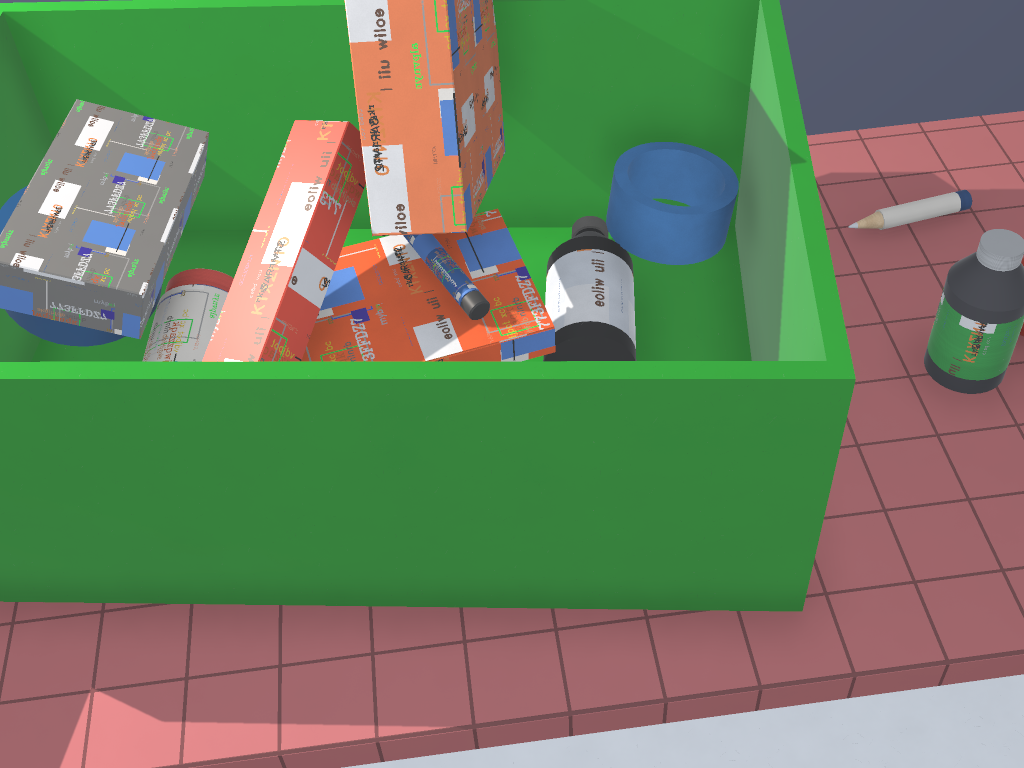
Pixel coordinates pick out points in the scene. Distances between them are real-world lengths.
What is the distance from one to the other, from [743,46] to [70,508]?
1.920 ft

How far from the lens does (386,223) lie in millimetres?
754

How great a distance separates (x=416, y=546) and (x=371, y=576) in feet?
0.153

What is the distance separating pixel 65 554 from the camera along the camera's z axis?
0.783 metres

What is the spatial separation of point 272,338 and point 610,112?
0.384m

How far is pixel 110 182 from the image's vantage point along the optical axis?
0.804 m

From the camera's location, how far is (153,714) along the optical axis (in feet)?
2.506

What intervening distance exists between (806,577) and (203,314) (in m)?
0.445

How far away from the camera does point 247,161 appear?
102.8cm

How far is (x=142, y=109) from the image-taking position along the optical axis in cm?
99.4

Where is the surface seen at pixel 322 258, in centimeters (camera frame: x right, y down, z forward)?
(-11.7, -7.8, 75.4)

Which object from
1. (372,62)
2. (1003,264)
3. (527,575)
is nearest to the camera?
(372,62)

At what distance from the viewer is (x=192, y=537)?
2.501 ft

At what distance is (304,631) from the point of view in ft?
2.625

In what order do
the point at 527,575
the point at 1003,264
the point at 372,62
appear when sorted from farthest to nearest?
the point at 1003,264 → the point at 527,575 → the point at 372,62

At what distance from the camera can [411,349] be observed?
768 millimetres

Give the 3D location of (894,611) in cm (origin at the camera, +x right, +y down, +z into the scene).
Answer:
(24.7, 14.7, 78.9)

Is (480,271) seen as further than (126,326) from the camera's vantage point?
Yes

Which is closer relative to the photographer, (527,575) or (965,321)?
(527,575)

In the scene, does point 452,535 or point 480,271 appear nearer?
point 452,535

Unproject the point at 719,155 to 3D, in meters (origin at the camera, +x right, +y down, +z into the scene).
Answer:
(0.170, -0.188, 1.002)

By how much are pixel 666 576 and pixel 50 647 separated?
0.405 metres

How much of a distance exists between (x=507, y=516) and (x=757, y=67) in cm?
40.8
